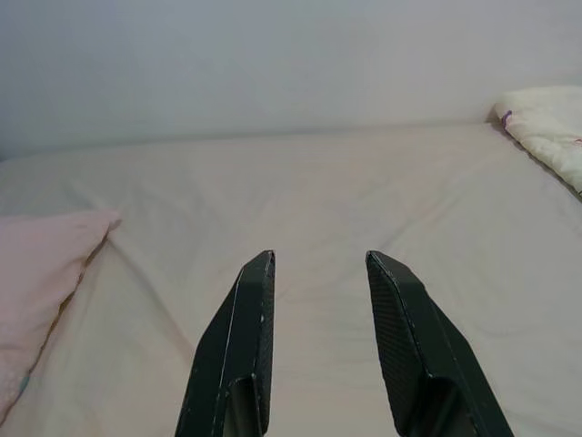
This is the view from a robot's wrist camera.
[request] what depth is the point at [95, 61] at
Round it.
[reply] 83 centimeters
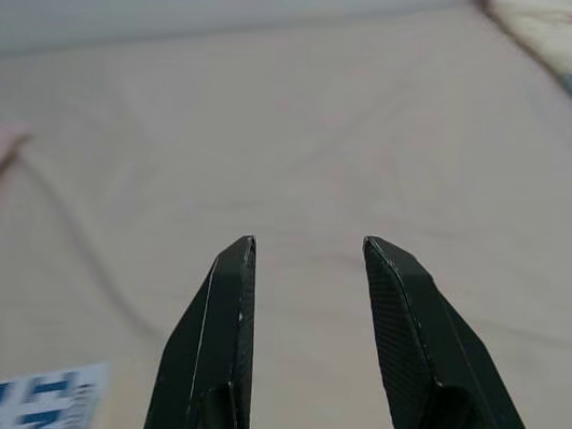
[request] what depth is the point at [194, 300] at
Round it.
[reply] 8 centimeters
